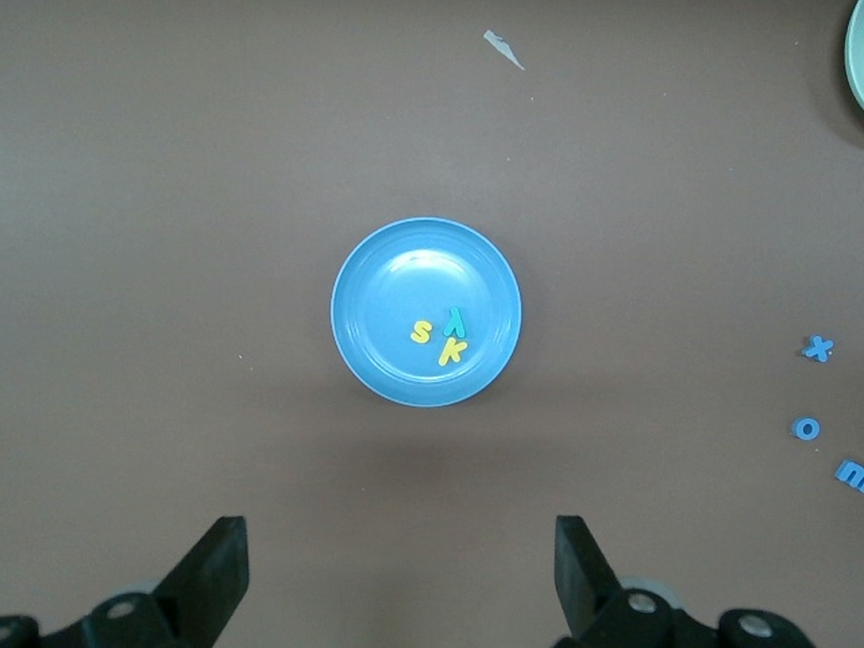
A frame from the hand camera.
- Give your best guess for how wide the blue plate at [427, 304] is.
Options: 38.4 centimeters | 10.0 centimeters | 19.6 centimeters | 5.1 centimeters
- 19.6 centimeters
